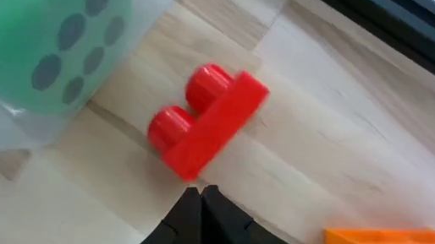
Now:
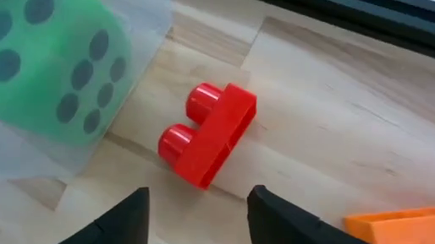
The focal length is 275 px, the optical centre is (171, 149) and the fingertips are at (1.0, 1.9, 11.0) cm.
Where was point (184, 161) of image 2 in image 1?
[176, 150]
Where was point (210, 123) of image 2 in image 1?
[213, 113]
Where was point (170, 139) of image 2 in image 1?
[165, 123]
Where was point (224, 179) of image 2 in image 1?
[213, 173]
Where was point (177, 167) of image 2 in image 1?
[167, 155]
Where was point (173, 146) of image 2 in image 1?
[167, 132]
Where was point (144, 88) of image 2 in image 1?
[139, 54]
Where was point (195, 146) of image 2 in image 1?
[192, 136]
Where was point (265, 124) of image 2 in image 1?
[265, 120]
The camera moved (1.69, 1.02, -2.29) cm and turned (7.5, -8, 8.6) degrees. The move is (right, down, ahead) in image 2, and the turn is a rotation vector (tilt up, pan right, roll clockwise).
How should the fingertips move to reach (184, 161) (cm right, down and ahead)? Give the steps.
Same point in image 1: (176, 150)
Lens distortion: small
With the camera's turn undone = (176, 150) rotated by (-7.5, 8, -8.6) degrees = (218, 183)
Parallax in x = 218 - 184 = 34 px
Pixels from centre = 218 - 171 = 47 px
Depth = (focal length × move right - pixels from centre × move ahead) / parallax = (275 × 1.69 - 47 × (-2.29)) / 34 = (464.75 - (-107.63)) / 34 = 572.38 / 34 = 16.8 cm
Right of the camera = (x - centre x) × depth / focal length = (184 - 171) × 16.8 / 275 = 0.8 cm
Down from the camera = (y - centre y) × depth / focal length = (161 - 149) × 16.8 / 275 = 0.7 cm
From the fingertips = (right, down, depth) - fingertips = (0.8, 0.7, 16.8) - (1.0, 1.9, 11.0) = (-0.2, -1.2, 5.8) cm
Between the fingers? no
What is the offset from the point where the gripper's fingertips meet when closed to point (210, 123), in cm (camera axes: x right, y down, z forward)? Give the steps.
Same point in image 1: (213, 113)
Lens distortion: small
With the camera's turn undone = (213, 113) rotated by (-7.5, 8, -8.6) degrees = (249, 140)
Parallax in x = 249 - 210 = 39 px
Pixels from centre = 249 - 171 = 78 px
Depth = (focal length × move right - pixels from centre × move ahead) / parallax = (275 × 1.69 - 78 × (-2.29)) / 39 = (464.75 - (-178.62)) / 39 = 643.37 / 39 = 16.5 cm
Right of the camera = (x - centre x) × depth / focal length = (210 - 171) × 16.5 / 275 = 2.3 cm
Down from the camera = (y - centre y) × depth / focal length = (123 - 149) × 16.5 / 275 = -1.6 cm
From the fingertips = (right, down, depth) - fingertips = (2.3, -1.6, 16.5) - (1.0, 1.9, 11.0) = (1.3, -3.5, 5.5) cm
Between the fingers? no
